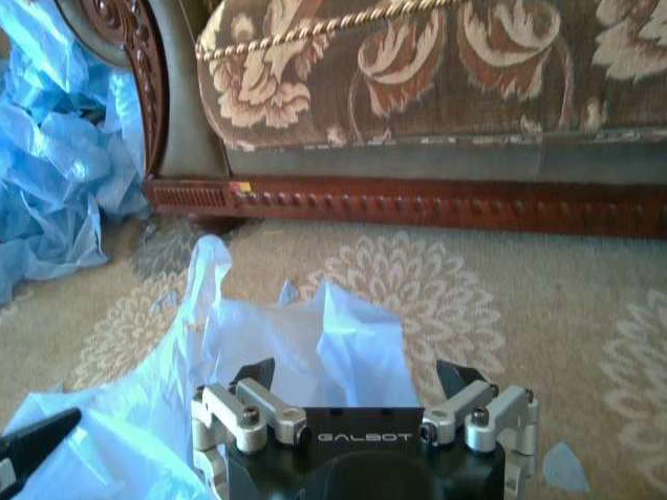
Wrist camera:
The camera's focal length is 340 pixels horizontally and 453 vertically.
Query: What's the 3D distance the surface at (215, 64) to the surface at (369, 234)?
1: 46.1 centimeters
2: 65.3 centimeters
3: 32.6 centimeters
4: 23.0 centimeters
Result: 1
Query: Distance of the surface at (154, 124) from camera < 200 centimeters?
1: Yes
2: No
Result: 1
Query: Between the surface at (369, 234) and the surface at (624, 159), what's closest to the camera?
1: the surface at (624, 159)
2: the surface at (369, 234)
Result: 1
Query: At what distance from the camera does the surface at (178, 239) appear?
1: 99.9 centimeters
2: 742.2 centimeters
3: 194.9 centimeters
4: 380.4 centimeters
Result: 1
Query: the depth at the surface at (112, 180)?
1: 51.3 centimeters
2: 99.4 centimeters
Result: 2
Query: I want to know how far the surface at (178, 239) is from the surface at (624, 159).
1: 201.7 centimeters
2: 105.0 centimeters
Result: 2
